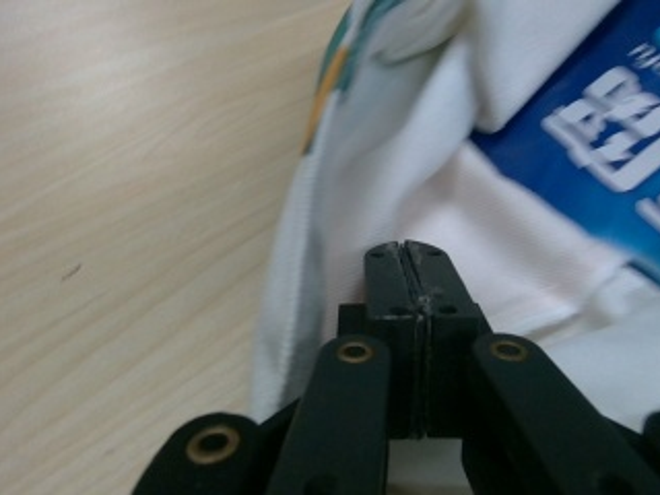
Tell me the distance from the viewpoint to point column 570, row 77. 15 centimeters.
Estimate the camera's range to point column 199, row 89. 24 centimeters.
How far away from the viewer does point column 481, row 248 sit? 14 centimeters.
